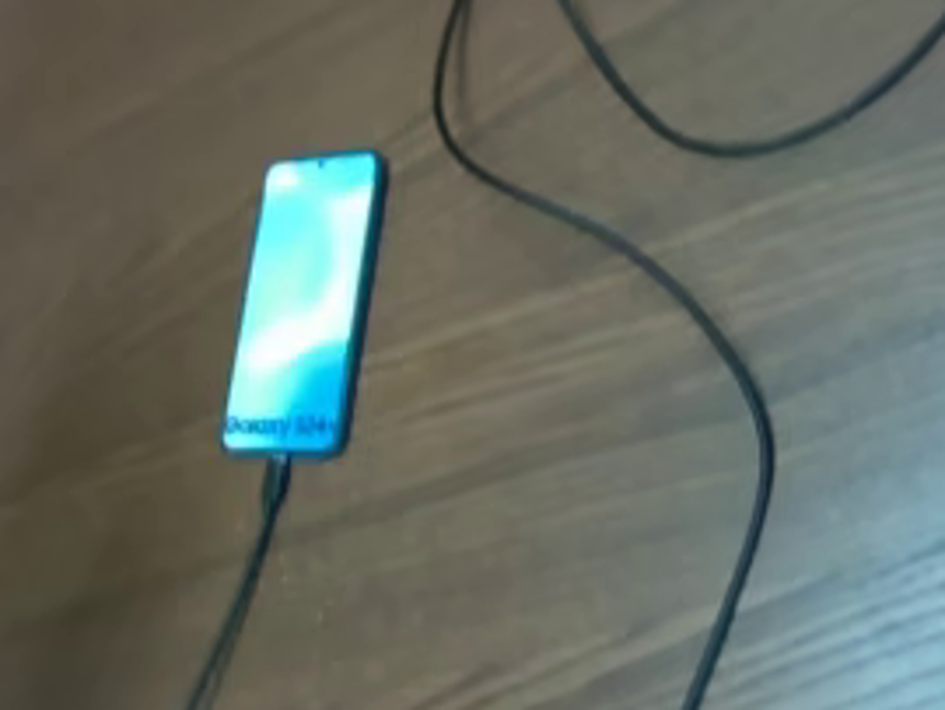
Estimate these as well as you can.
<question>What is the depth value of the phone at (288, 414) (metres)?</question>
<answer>It's about 0.563 m away.</answer>
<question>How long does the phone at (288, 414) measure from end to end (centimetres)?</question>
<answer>It measures roughly 15.8 cm.</answer>
